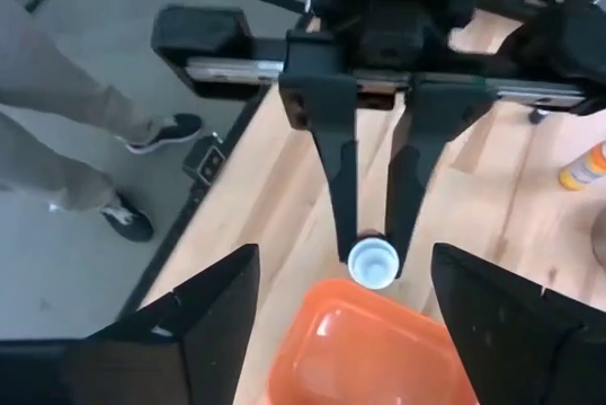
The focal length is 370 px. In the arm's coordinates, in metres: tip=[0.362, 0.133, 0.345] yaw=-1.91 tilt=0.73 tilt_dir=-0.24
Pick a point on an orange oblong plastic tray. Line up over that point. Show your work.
Orange oblong plastic tray: pixel (366, 344)
Where the gripper would land: (354, 279)
Error right in the picture ≈ 0.012 m
Error up in the picture ≈ -0.023 m
Picture right, in the arm's axes = (cos(yaw), sin(yaw)) = (cos(-1.91), sin(-1.91)) = (-0.333, -0.943)
Picture up, in the arm's axes = (-sin(yaw), cos(yaw)) = (0.943, -0.333)
Move = error right · picture right + error up · picture up = 0.012 · (-0.333, -0.943) + (-0.023) · (0.943, -0.333) = (-0.026, -0.004) m
Target = tip + move = (0.362, 0.133) + (-0.026, -0.004) = (0.336, 0.129) m
Distance to move = √((-0.026)² + (-0.004)²) = 0.026 m
Lined up before the move (within 0.02 m)? 0.026 ≥ 0.02, so no
